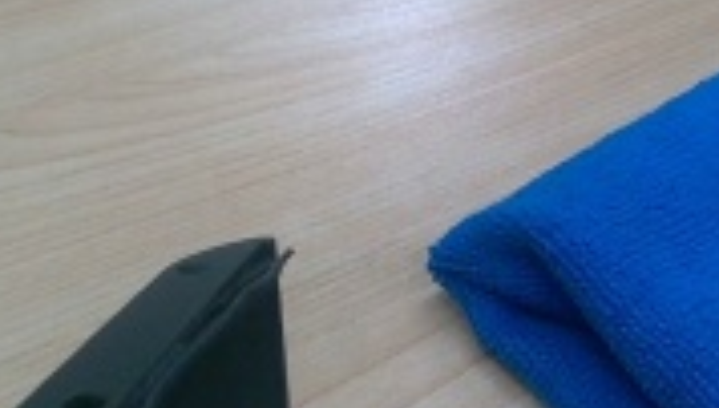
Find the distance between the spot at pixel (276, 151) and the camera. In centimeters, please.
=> 20.9
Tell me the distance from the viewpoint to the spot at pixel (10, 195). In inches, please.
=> 8.0
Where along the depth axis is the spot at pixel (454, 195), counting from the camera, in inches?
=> 7.7
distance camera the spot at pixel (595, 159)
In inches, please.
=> 6.5
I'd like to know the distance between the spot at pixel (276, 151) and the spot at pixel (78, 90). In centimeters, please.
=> 5.3
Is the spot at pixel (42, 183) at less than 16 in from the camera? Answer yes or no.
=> yes
